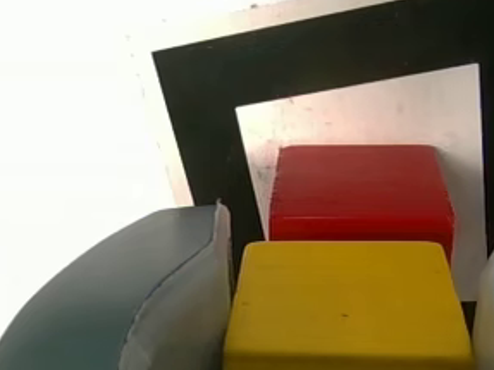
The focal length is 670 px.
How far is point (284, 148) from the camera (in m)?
0.180
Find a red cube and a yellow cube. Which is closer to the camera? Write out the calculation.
Red cube: at (336, 191), depth ~ 15.4 cm
Yellow cube: at (348, 350), depth ~ 10.7 cm
Depths: 10.7 < 15.4
Closer to the camera: yellow cube
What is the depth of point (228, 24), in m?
0.166
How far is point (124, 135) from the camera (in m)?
0.186
